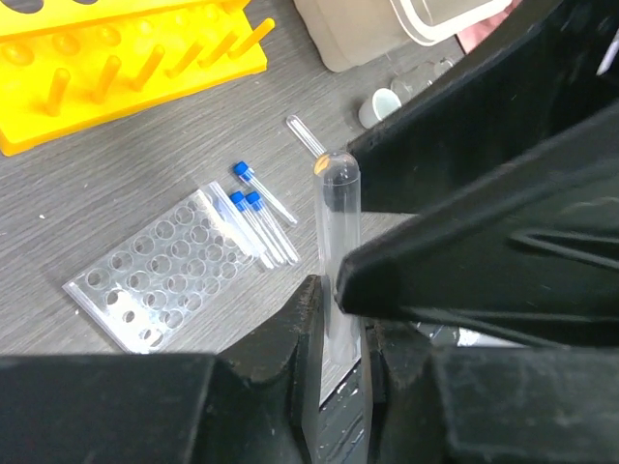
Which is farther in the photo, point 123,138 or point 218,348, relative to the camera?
point 218,348

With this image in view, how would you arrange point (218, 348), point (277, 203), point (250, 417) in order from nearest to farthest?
point (250, 417)
point (218, 348)
point (277, 203)

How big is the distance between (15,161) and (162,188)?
3.87 inches

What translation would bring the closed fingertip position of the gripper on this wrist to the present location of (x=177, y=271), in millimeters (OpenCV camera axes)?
(-120, 14, 211)

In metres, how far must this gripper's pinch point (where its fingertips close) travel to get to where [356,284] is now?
0.067

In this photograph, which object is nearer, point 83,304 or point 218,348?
point 83,304

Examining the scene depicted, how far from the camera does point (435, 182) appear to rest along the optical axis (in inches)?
4.90

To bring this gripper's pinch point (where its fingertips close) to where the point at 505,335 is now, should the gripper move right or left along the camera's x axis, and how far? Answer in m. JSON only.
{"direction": "right", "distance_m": 0.031}

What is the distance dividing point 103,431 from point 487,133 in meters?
0.117

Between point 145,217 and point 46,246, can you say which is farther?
point 145,217

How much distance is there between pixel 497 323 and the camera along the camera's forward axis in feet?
0.284

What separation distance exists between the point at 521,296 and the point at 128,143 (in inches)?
13.37

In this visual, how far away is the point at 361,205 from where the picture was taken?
0.410 ft

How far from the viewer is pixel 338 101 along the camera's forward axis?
19.01 inches

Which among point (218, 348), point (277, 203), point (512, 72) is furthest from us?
point (277, 203)

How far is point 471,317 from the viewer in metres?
0.086

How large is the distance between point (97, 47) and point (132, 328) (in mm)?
217

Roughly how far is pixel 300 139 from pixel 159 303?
0.215 m

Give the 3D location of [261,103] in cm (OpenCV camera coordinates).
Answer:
(-4.7, -12.9, 42.5)

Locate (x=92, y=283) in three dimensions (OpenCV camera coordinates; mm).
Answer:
(-160, 38, 324)

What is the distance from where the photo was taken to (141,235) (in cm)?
34.7

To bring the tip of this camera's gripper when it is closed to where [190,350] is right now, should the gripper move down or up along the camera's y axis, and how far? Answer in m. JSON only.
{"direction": "down", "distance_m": 0.081}

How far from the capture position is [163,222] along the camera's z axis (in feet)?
1.170

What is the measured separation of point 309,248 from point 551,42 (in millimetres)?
346

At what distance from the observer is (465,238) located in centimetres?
7.4

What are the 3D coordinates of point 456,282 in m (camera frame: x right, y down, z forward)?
(0.029, 0.010, 0.081)

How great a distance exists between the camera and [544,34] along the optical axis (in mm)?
104
